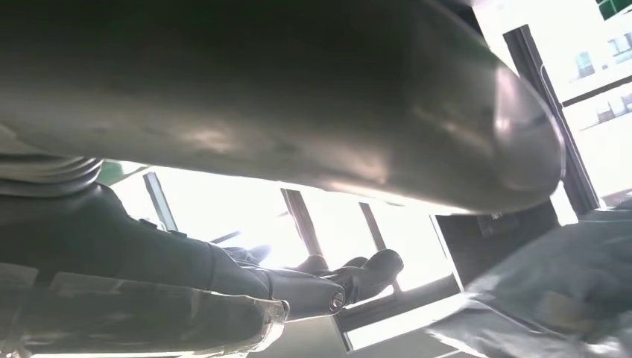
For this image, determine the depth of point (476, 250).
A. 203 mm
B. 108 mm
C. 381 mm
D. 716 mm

C

